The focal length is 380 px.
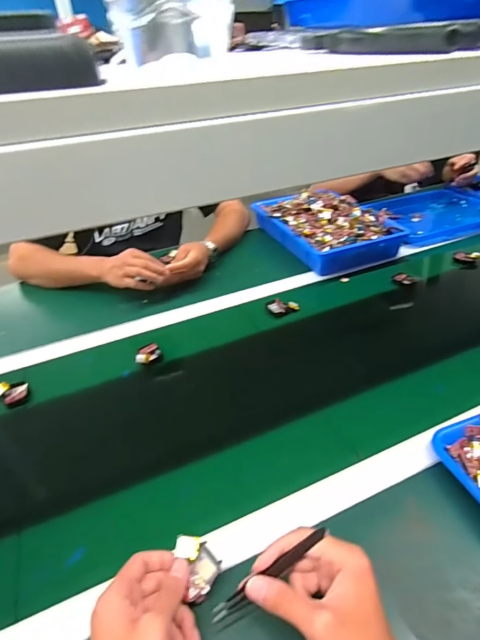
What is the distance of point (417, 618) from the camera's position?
33.9 cm

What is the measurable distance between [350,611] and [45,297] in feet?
2.728

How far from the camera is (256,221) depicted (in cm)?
107.3

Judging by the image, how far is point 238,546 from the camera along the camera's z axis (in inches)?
14.68

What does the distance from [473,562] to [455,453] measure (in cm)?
12.2

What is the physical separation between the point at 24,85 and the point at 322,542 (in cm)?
36.3

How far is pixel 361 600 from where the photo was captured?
0.282 meters

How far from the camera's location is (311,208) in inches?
37.19

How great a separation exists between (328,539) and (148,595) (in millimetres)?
175

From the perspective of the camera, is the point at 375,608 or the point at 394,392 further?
the point at 394,392

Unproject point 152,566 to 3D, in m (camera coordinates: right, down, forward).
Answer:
(-0.083, 0.234, 0.348)

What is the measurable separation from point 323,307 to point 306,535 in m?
0.480

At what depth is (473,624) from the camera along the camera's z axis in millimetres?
333

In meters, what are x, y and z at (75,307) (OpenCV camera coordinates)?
(-0.369, -0.028, 0.845)

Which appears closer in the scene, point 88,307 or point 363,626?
point 363,626

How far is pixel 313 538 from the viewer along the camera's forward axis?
31.7 centimetres

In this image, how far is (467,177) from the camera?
1.029m

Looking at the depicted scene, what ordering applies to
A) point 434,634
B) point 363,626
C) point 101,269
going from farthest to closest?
point 101,269
point 434,634
point 363,626

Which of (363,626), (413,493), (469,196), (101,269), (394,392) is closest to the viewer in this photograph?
(363,626)

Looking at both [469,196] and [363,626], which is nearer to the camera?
[363,626]

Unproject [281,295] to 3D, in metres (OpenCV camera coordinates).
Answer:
(0.085, -0.051, 0.775)

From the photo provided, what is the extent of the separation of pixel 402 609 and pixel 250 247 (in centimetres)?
80.4

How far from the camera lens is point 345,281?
2.684ft
